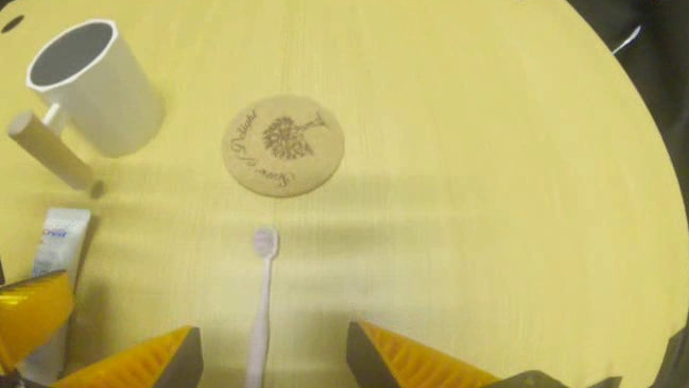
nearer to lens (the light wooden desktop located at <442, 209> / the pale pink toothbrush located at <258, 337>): The pale pink toothbrush.
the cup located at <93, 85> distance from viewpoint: 14.9 cm.
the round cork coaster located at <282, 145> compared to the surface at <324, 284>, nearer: The surface at <324, 284>.
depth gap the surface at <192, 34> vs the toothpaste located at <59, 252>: 13.1 cm.
